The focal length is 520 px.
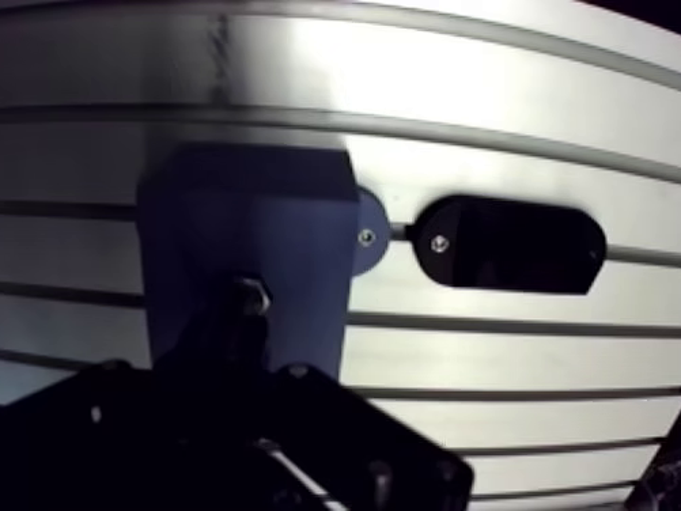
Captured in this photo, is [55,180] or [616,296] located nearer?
[55,180]

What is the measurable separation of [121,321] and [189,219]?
0.13 meters

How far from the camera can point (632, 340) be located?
0.28 m

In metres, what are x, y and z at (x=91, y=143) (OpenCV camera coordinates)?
(-0.117, -0.054, 0.222)

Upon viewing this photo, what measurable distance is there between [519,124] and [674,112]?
0.09 m

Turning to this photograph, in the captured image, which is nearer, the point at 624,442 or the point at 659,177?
the point at 659,177

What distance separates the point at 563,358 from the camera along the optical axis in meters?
0.29

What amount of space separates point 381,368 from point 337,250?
129 millimetres

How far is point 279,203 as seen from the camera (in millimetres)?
166

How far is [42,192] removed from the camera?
231mm

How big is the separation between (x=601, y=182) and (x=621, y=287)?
2.68 inches

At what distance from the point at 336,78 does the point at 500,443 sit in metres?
0.25

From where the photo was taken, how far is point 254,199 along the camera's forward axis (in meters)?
0.17

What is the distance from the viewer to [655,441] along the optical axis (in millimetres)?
334

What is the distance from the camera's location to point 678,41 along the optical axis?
0.21 metres

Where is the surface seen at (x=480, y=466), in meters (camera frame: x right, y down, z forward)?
(0.096, 0.143, 0.325)

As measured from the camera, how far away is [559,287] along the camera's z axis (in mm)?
235

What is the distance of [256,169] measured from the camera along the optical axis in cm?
19.3

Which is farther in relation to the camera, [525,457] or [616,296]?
[525,457]

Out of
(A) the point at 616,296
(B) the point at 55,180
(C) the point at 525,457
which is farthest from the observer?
(C) the point at 525,457

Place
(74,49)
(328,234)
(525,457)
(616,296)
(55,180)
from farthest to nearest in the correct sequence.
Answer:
(525,457), (616,296), (55,180), (74,49), (328,234)

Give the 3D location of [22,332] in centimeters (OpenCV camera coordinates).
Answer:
(-18.9, 4.5, 26.6)

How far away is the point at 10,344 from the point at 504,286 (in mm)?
286
